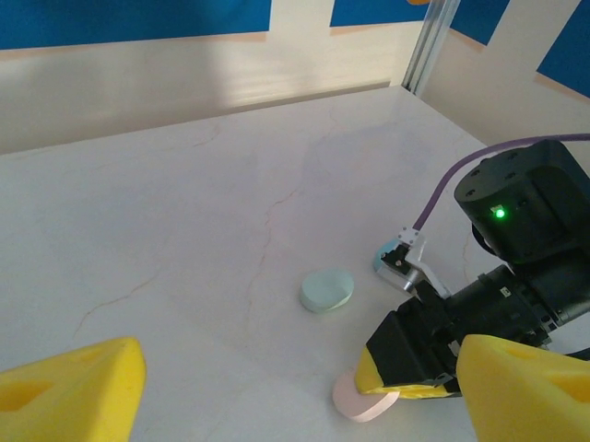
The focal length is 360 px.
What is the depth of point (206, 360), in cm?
33.8
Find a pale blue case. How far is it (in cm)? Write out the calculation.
Position in the image: (327, 290)
Edges: (299, 296), (353, 284)
Size in pixels = sqrt((353 - 299)**2 + (296 - 284)**2) = 55 px
True size ~ 6.1 cm
Distance = focal length * true size / size in pixels = 360 * 6.1 / 55 = 39.9 cm
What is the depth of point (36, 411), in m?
0.061
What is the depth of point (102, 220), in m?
0.434
